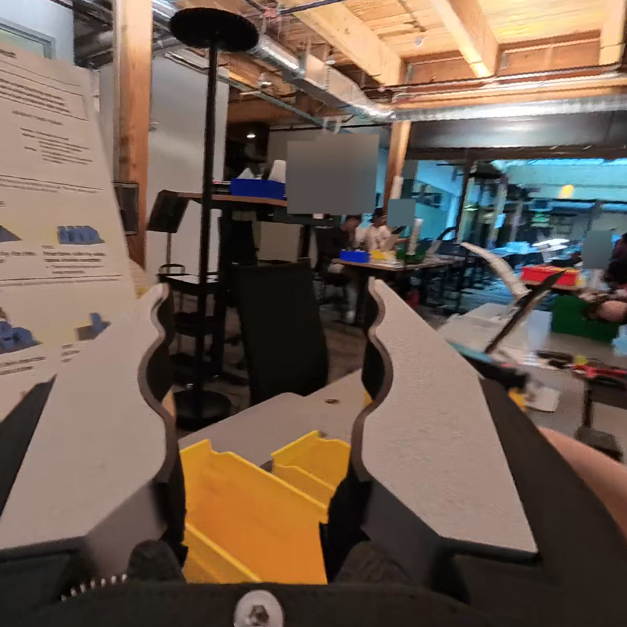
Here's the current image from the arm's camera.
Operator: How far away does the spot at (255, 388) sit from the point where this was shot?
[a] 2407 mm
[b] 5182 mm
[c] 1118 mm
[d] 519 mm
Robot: [c]
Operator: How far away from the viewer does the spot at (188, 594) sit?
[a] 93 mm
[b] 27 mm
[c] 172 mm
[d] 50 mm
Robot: [d]
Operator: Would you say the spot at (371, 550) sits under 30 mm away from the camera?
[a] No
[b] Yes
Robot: [a]
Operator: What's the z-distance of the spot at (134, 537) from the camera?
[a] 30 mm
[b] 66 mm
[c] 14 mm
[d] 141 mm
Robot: [b]
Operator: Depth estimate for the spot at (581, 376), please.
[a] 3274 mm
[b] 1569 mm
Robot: [b]
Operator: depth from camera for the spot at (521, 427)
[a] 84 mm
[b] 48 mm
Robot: [a]
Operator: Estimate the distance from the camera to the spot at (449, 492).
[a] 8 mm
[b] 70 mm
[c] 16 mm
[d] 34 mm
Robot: [b]
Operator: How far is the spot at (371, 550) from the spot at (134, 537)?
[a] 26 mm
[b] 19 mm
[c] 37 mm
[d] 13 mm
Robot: [c]
